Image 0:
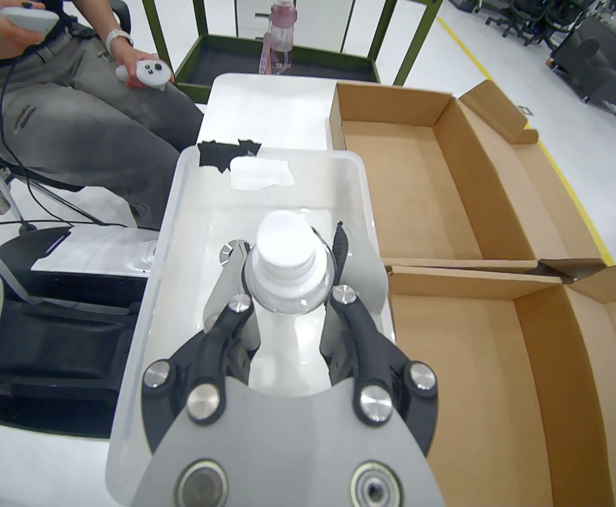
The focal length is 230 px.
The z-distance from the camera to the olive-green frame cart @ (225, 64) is 797 mm.
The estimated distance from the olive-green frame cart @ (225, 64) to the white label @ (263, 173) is 802 mm.
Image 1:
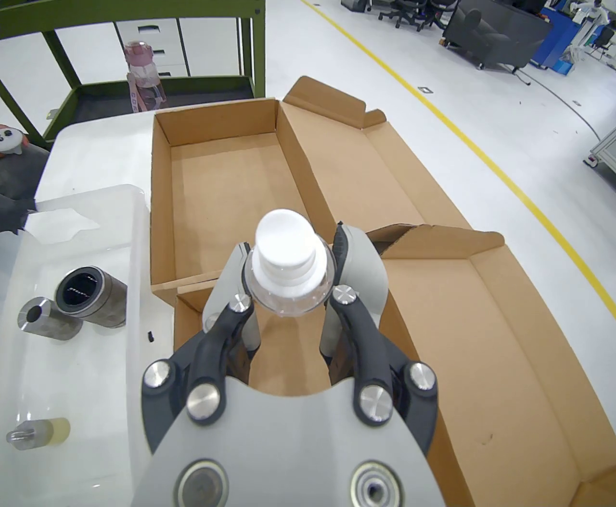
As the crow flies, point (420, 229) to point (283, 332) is 193 mm.
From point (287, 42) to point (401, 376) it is 3027 mm.
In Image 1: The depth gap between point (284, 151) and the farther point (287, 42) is 1823 mm.
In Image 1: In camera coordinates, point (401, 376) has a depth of 70 mm.
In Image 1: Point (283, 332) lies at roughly 273 mm from the camera.
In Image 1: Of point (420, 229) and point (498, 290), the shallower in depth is point (420, 229).
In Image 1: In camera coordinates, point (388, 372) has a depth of 65 mm.
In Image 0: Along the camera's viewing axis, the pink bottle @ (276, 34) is 662 mm out.
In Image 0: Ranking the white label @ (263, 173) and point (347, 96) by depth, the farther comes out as point (347, 96).
